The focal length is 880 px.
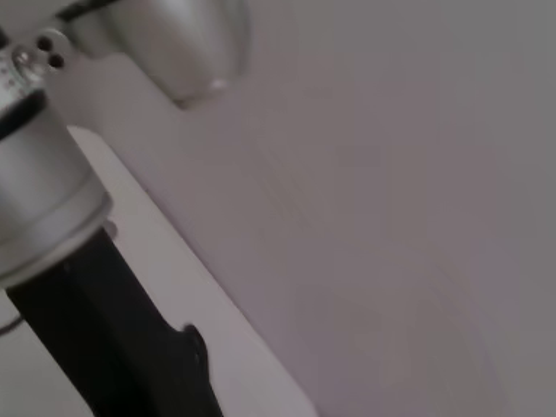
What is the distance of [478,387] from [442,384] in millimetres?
29

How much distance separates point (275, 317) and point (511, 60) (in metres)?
0.30

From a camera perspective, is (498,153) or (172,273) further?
(172,273)

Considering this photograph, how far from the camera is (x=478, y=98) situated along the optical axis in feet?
1.55

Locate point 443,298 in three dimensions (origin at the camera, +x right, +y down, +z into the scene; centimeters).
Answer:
(9.9, 5.4, 53.1)

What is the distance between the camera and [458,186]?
0.50 m

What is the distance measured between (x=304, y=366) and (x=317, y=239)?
10.9 cm

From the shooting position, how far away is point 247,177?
65.3 centimetres

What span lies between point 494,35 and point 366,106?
0.11m

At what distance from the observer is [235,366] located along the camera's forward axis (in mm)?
653

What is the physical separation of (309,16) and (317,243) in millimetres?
157

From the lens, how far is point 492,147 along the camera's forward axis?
0.47 metres

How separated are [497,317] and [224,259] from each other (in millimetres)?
263

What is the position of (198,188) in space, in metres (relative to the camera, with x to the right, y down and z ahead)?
(-0.064, -0.016, 0.705)

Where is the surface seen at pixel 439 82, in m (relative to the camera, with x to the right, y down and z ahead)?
(0.089, -0.070, 0.489)

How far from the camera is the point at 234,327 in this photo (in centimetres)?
68.8

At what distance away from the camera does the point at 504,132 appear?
467 millimetres

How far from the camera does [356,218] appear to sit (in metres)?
0.57

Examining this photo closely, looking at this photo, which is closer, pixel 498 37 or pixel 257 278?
pixel 498 37

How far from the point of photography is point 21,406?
0.52m
